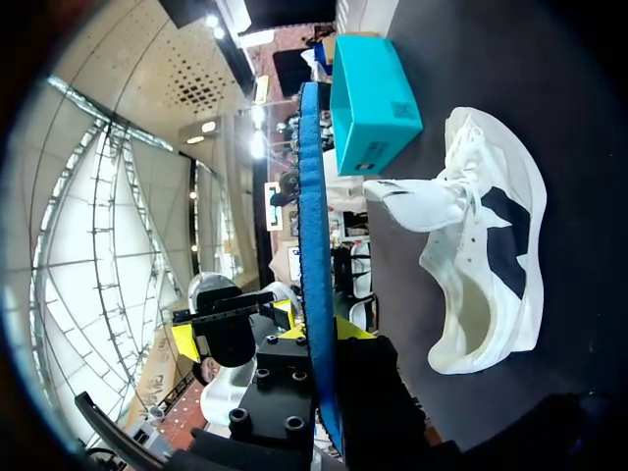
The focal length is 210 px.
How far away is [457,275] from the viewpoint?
18.2 centimetres

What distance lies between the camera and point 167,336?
3440 millimetres

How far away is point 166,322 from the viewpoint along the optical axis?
3.64 m

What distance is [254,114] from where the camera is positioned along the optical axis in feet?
16.35

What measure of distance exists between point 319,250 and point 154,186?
5.93m

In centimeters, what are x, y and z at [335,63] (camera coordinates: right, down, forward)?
(2.0, -49.9, 41.9)

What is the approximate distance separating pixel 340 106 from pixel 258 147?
5910mm

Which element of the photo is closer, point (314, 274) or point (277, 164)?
point (314, 274)

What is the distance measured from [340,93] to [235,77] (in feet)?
19.34

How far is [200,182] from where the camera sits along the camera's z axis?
5457 mm

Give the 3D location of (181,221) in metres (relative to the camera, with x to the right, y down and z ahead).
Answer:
(-4.194, -0.574, 4.813)

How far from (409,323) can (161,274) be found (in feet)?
18.24

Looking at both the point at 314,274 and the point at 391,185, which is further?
the point at 391,185

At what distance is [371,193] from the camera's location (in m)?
0.16

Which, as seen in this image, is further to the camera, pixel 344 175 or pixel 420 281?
pixel 344 175

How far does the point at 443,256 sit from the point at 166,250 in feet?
19.17

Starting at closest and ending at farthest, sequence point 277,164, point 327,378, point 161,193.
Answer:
1. point 327,378
2. point 161,193
3. point 277,164

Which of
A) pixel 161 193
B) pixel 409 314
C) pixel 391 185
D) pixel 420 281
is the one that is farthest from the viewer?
pixel 161 193

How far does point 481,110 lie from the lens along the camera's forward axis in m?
0.17

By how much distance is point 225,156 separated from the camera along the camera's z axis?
5.48 m

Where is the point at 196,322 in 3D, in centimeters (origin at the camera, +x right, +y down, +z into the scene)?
(-15.2, 9.4, 19.1)

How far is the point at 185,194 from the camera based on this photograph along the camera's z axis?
5075mm

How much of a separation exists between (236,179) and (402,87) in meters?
6.54
